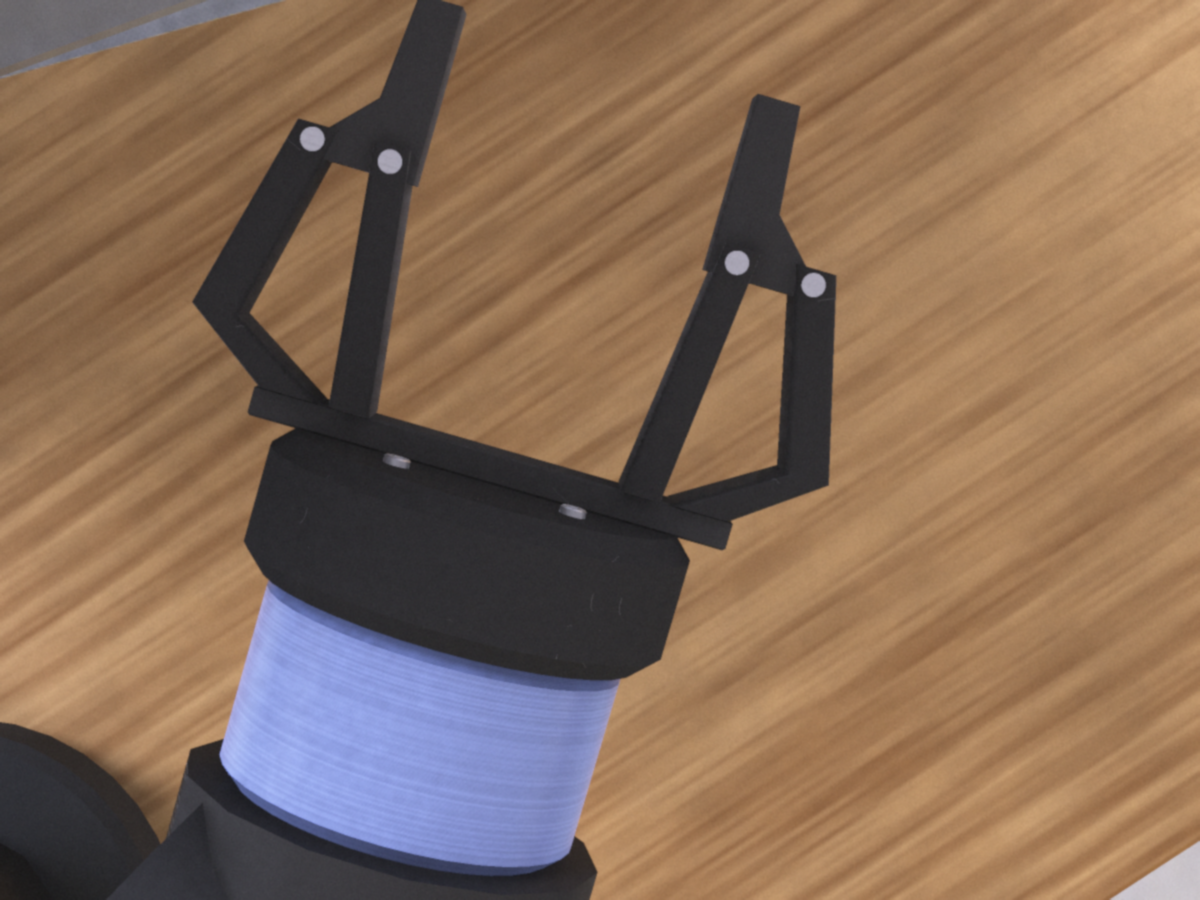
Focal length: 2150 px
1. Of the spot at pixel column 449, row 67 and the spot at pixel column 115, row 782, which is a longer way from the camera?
the spot at pixel column 115, row 782
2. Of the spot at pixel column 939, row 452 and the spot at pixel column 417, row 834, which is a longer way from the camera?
the spot at pixel column 939, row 452
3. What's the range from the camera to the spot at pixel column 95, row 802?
Close to 681 mm.
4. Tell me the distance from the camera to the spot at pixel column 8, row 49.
Roughly 709 mm from the viewpoint.
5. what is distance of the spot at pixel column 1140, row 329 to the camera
About 713 mm from the camera.
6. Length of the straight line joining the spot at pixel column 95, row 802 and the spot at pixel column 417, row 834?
Roughly 323 mm.
